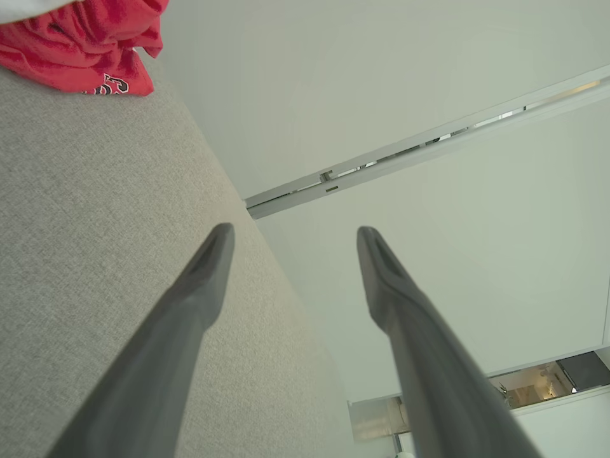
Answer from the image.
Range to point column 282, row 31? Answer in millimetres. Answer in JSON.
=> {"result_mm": 655}
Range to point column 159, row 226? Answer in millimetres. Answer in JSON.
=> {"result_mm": 264}
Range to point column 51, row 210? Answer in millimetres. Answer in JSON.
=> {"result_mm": 174}
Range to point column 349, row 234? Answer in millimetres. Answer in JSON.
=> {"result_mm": 940}
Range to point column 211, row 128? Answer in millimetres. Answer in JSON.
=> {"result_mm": 765}
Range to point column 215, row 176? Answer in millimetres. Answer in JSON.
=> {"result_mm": 425}
